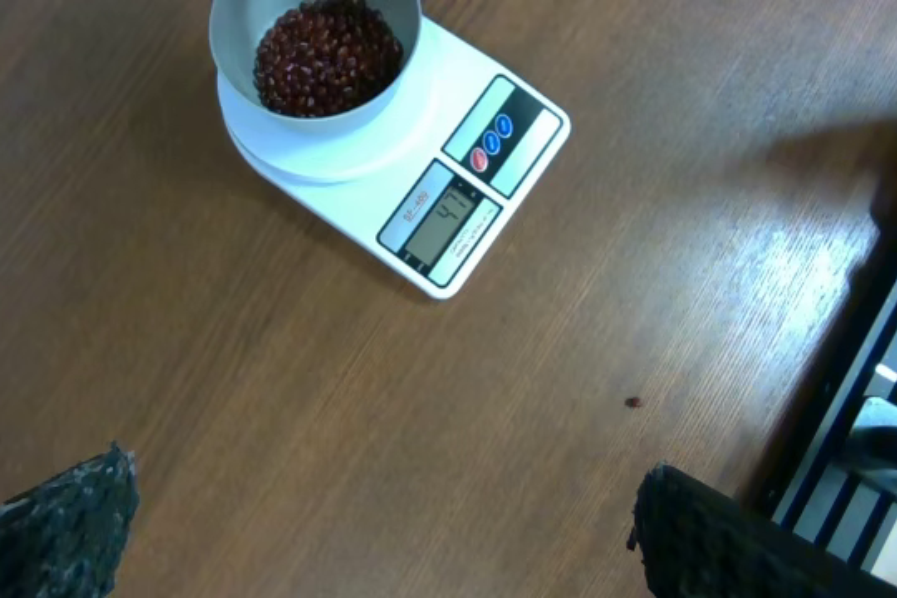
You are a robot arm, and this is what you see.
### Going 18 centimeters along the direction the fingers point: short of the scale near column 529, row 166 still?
Yes

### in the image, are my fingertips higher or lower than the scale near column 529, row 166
The fingertips are lower in the image.

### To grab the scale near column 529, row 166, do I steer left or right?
Right, no doubt.

